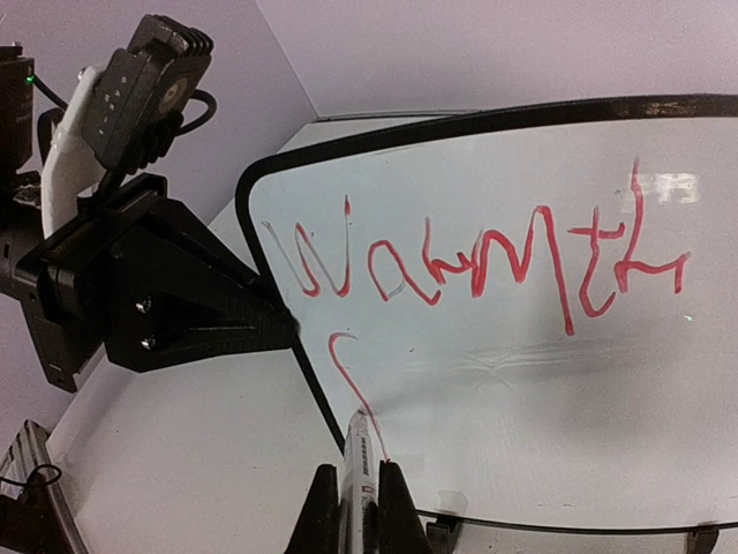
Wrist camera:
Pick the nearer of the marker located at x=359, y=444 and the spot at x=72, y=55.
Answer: the marker located at x=359, y=444
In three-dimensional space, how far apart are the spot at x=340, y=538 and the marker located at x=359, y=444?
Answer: about 0.055 m
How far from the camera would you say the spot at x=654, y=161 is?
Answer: about 0.079 m
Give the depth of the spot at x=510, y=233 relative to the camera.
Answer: about 0.108 m
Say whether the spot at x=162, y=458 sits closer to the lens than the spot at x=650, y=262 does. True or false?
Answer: false
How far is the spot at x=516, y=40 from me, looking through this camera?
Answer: about 0.418 m
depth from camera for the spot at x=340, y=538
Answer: about 0.070 m
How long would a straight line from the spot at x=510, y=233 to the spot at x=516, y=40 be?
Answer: about 0.452 m
